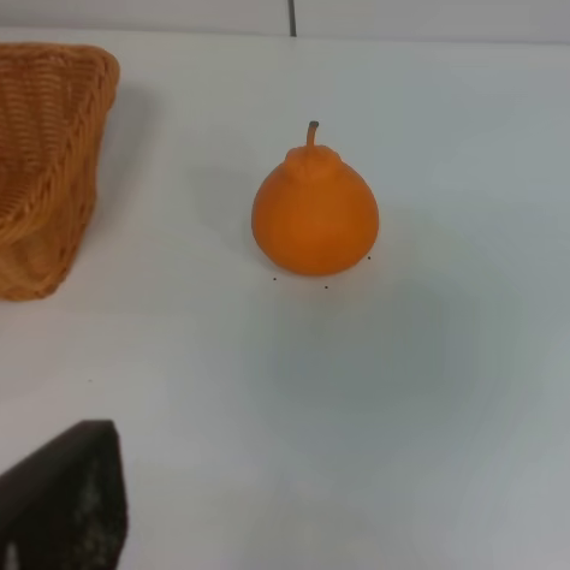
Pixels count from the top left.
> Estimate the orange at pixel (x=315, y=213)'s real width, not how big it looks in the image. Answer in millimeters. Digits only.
79
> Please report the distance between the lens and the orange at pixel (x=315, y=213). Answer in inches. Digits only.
17.9
